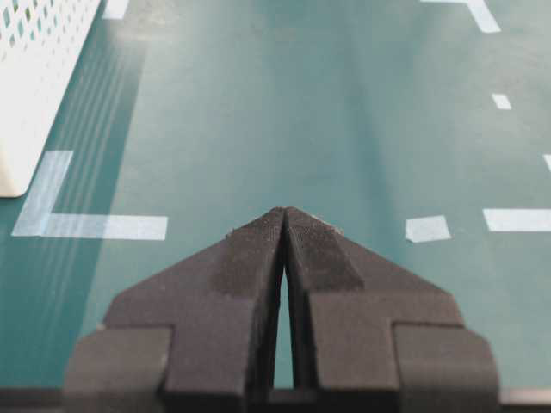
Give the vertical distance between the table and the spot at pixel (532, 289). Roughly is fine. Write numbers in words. Zero inches
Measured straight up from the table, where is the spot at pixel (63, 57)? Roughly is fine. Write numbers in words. One inch
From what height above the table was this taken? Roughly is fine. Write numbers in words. Ten inches
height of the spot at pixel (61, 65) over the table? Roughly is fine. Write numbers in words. One inch
